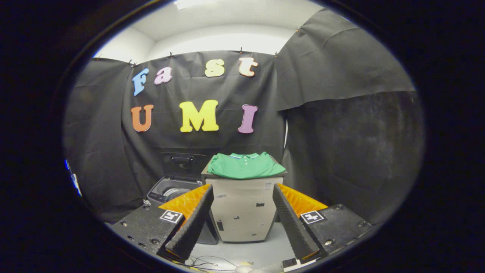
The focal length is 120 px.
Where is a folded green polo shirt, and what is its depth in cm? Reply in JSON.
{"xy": [244, 165], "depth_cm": 54.6}
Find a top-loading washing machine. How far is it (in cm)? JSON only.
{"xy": [170, 191], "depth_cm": 66.2}
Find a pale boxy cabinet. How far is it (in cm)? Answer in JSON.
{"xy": [244, 212], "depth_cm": 54.0}
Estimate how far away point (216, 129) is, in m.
1.04
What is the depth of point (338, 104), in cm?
43.7
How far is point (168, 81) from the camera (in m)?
0.90
